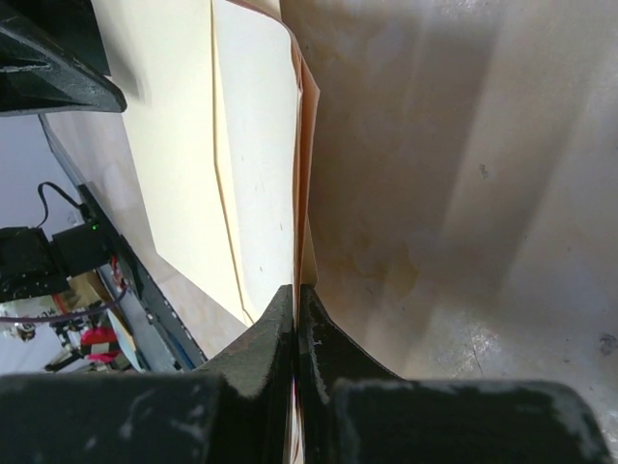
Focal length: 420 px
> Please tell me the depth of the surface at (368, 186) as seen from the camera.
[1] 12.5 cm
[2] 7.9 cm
1
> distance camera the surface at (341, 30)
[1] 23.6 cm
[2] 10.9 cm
2
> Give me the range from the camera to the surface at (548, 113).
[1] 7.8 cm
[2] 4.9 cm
1
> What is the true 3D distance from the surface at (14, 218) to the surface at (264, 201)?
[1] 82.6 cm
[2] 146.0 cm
1
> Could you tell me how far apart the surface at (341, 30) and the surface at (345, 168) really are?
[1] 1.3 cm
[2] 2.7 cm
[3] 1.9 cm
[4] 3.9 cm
4
